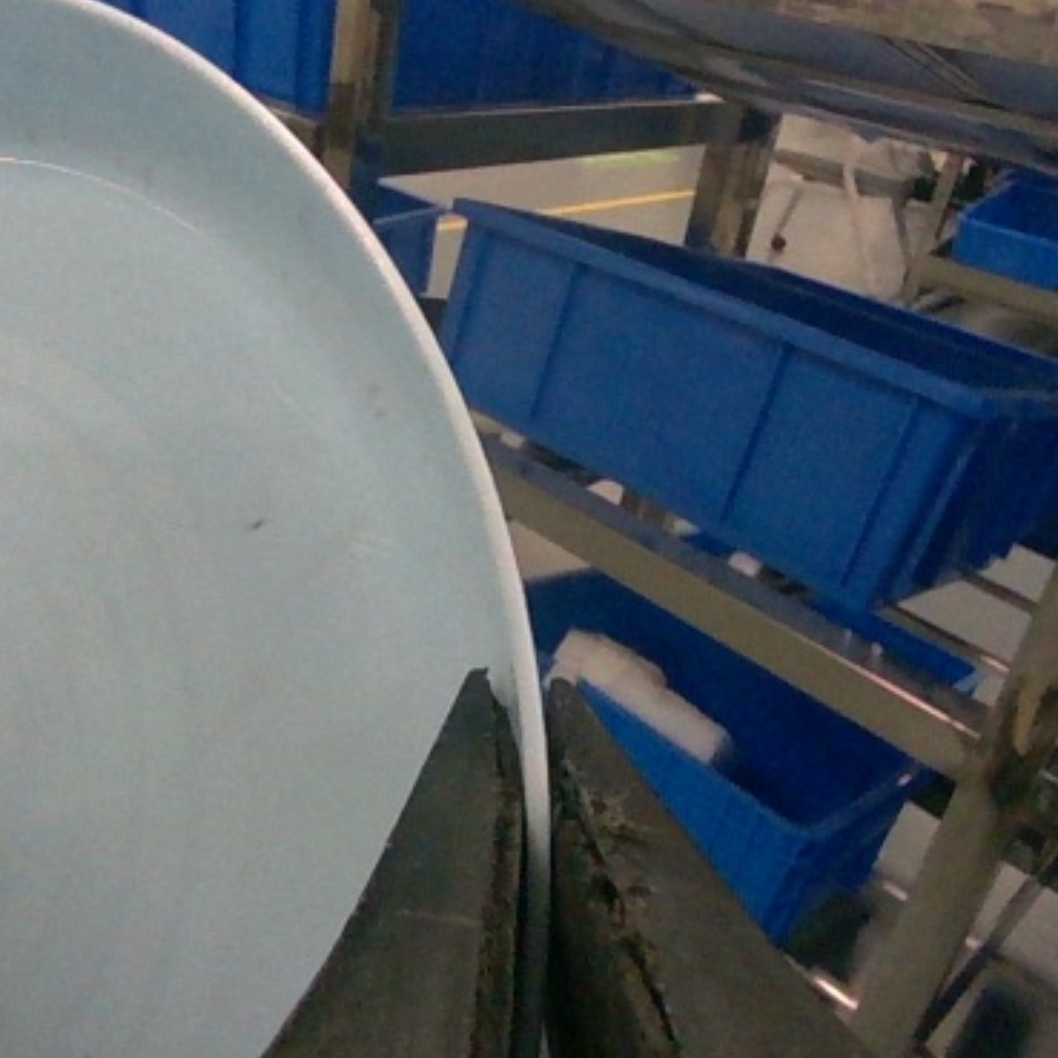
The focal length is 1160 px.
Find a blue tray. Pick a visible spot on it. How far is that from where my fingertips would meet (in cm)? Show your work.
Where the fingertips would meet: at (505, 714), depth: about 10.1 cm
Blue tray: at (864, 442), depth: about 78.7 cm
Forward = object depth - fingertip depth = 78.7 - 10.1 = 68.6 cm
Right of the fingertips: about 30.8 cm
Down from the fingertips: about -3.0 cm
Distance = sqrt(forward^2 + right^2 + down^2) = sqrt(68.6^2 + 30.8^2 + (-3.0)^2) = 75.3 cm
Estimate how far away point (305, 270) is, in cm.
11.5
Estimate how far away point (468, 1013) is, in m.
0.06
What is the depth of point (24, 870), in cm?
12.1
